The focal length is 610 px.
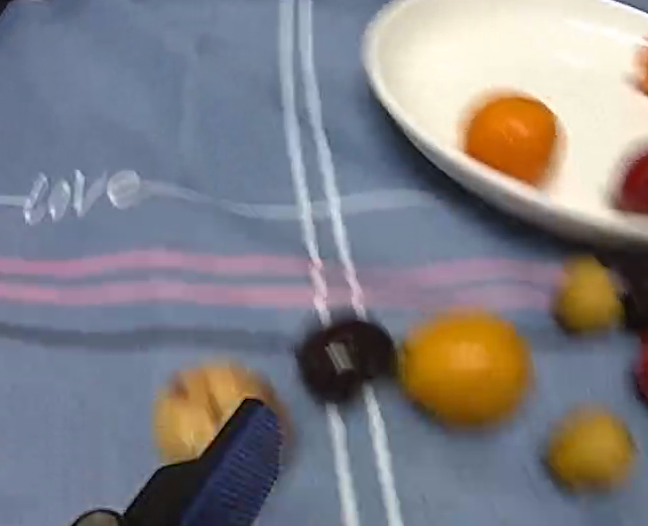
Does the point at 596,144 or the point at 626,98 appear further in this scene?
the point at 626,98

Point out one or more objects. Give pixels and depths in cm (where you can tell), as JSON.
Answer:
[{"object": "blue tablecloth", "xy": [4, 322], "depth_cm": 22.1}, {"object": "white plate", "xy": [401, 73]}]

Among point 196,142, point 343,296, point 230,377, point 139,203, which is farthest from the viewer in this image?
point 196,142

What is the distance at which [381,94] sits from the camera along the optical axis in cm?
27.0

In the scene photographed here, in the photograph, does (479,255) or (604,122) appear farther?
(604,122)

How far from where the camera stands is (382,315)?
22.5cm

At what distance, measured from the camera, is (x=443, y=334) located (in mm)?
186

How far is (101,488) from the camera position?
18.0 centimetres

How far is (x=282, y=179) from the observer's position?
276mm

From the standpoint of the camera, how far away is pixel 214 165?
0.283 meters

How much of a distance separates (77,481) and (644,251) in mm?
241

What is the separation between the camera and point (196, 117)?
30.7 cm

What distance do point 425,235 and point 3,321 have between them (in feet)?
0.588

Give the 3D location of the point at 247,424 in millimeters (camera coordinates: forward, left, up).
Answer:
(109, 15, -29)

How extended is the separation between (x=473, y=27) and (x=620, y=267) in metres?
0.196

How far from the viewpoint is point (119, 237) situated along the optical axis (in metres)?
0.248

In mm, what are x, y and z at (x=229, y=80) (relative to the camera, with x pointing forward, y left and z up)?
(329, 56, 99)

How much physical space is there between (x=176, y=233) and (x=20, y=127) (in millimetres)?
137
